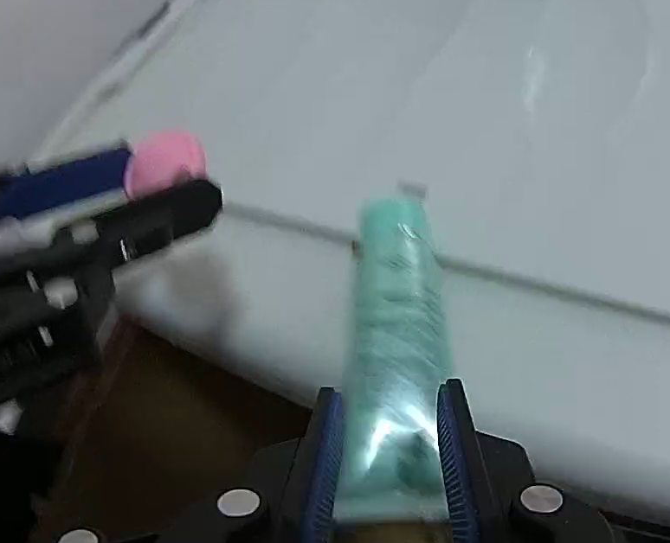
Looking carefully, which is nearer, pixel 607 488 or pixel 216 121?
pixel 607 488

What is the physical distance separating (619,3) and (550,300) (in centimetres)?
21.6

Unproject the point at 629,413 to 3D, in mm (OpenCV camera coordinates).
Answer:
(102, 50, 161)

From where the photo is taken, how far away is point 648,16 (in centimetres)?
25.5

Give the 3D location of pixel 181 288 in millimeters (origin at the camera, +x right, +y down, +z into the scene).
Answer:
(-78, 8, 262)

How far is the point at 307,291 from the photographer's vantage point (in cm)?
23.5

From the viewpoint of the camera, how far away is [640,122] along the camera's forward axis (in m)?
0.220

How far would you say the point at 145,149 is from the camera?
0.186m

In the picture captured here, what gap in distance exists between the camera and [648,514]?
0.151 m

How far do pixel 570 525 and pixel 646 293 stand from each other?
0.143 metres

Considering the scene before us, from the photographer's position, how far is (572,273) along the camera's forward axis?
19.6 cm

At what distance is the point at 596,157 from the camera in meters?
0.219

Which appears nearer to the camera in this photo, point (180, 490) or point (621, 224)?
point (621, 224)

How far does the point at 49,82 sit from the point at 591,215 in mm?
687

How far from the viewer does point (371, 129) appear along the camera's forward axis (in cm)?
27.5

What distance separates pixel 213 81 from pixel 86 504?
305 millimetres

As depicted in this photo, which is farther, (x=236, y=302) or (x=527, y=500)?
(x=236, y=302)

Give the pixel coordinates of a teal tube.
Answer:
[396,331]
